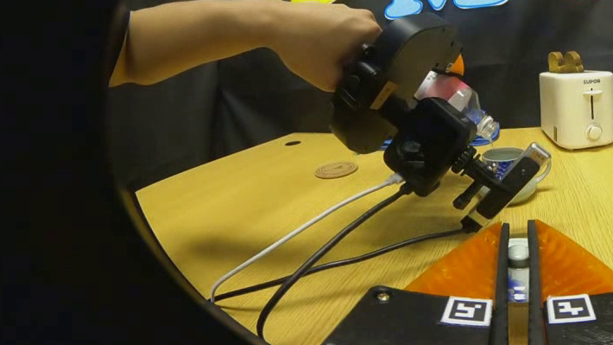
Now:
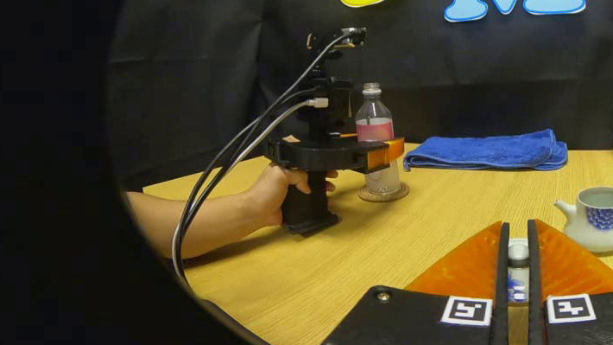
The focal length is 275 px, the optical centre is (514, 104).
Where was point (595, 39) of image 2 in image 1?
[520, 27]
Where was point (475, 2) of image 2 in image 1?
[411, 0]
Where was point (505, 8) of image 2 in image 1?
[437, 4]
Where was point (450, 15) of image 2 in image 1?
[389, 13]
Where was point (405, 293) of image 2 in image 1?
on the gripper
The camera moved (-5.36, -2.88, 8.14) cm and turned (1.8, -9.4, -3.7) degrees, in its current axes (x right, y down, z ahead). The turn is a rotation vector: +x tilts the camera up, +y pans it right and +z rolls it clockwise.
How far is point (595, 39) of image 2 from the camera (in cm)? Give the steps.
Same point in image 1: (520, 27)
Lens distortion: too large to triangulate
Depth by eye ≈ 63.6 cm
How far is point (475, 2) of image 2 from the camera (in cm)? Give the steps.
Same point in image 1: (411, 0)
Lens distortion: too large to triangulate
Depth by eye ≈ 64.5 cm
